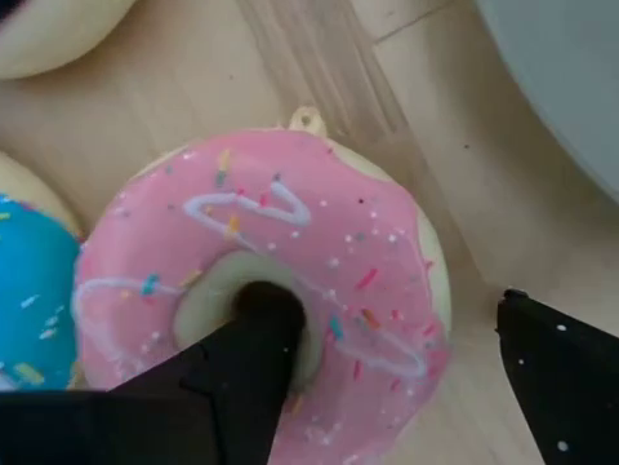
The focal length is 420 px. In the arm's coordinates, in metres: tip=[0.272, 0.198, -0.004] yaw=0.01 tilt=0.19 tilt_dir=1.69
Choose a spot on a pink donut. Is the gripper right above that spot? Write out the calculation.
Pink donut: at (328, 258)
Spot straight below the gripper: (395, 305)
Gap right in the picture ≈ -0.015 m
Gap up in the picture ≈ 0.018 m
Picture right, in the arm's axes = (cos(yaw), sin(yaw)) = (cos(0.01), sin(0.01)) = (1.000, 0.010)
Picture up, in the arm's axes = (-sin(yaw), cos(yaw)) = (-0.010, 1.000)
Move = gap right × picture right + gap up × picture up = -0.015 × (1.000, 0.010) + 0.018 × (-0.010, 1.000) = (-0.015, 0.018) m
New position = tip + move = (0.272, 0.198) + (-0.015, 0.018) = (0.257, 0.216) m
Length of the move = √((-0.015)² + 0.018²) = 0.023 m
Lined up (within 0.02 m)? 0.023 ≥ 0.02, so no
